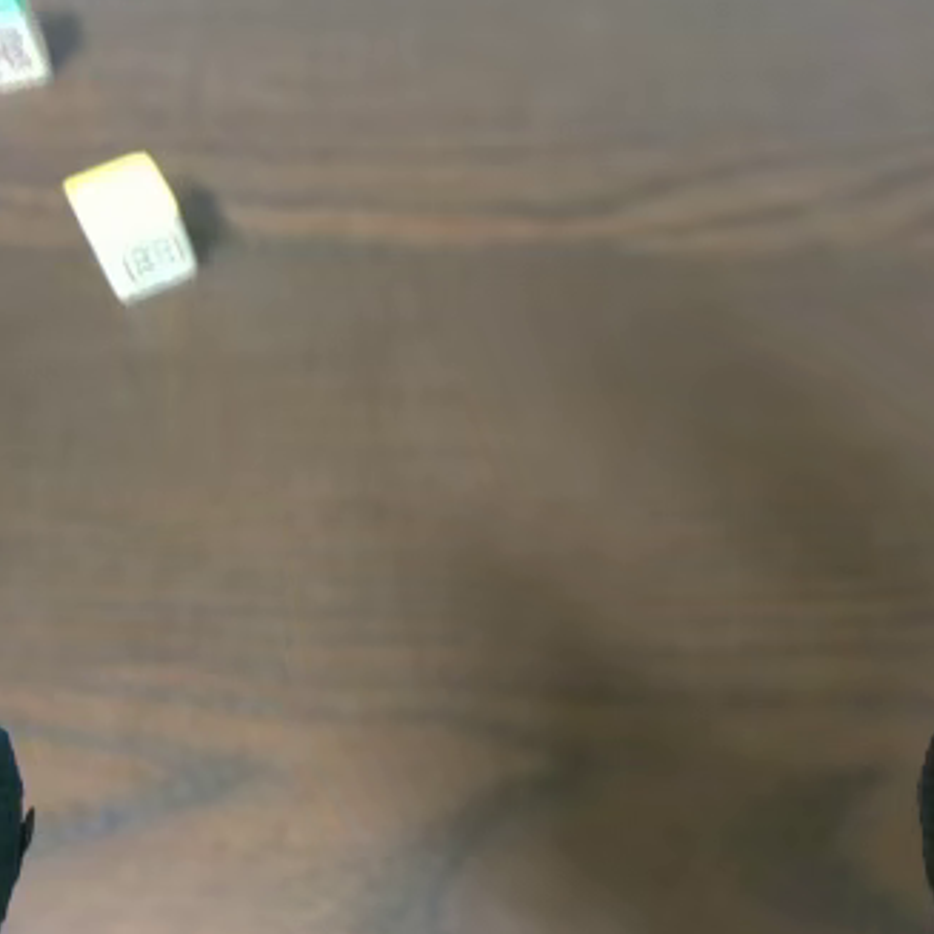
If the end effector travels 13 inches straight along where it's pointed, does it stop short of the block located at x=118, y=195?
no

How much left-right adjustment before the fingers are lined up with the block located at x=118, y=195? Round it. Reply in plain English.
The left/right gap between the gripper fingers and the block located at x=118, y=195 measures 11 centimetres to the left.

